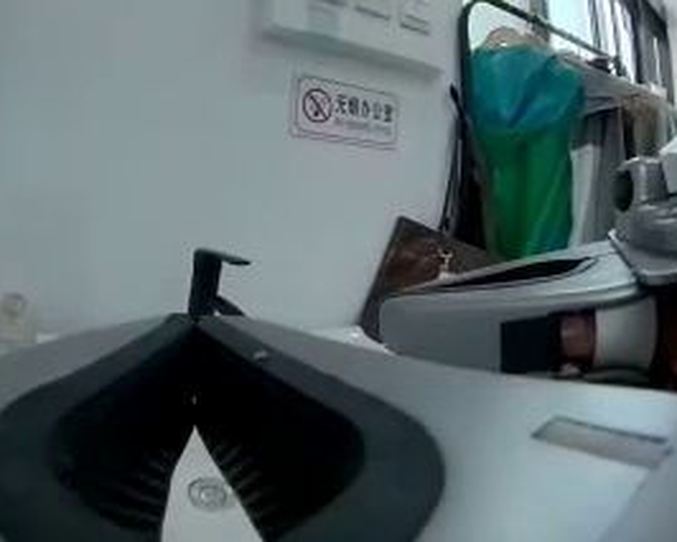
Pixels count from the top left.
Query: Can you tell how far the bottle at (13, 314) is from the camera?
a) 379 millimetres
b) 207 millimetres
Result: a
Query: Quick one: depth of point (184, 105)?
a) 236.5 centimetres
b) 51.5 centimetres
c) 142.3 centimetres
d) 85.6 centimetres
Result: b
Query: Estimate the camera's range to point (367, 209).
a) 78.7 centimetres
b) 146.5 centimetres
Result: a
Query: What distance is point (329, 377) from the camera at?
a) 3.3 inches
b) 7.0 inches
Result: a
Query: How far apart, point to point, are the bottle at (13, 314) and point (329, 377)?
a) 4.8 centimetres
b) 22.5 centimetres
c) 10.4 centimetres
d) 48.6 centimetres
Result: d
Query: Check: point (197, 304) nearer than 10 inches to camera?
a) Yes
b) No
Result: b
